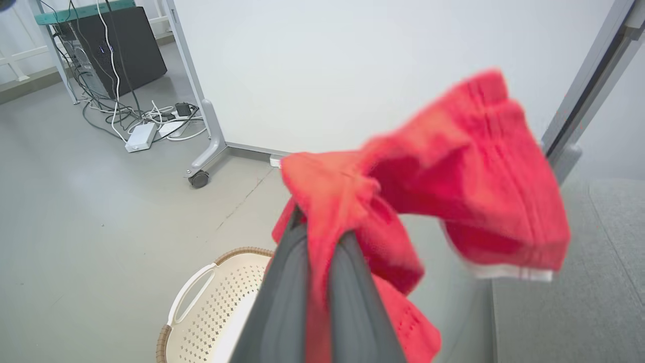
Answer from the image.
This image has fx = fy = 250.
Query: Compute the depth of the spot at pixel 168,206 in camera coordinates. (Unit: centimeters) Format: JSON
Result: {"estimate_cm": 79.1}
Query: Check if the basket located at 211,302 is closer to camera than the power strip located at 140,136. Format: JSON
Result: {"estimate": true}
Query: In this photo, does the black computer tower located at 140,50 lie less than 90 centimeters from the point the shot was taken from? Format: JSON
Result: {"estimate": false}
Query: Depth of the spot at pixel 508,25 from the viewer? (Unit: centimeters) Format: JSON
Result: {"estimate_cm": 45.1}
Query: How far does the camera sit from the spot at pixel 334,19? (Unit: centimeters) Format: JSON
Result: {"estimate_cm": 54.8}
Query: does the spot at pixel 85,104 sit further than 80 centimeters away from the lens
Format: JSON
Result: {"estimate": true}
